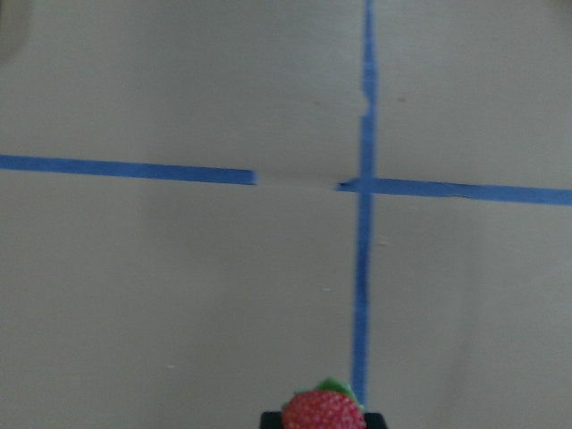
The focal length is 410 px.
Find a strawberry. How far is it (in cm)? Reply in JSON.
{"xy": [326, 407], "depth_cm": 14.0}
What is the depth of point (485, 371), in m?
0.257
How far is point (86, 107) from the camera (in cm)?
27.9
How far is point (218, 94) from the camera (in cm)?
27.6
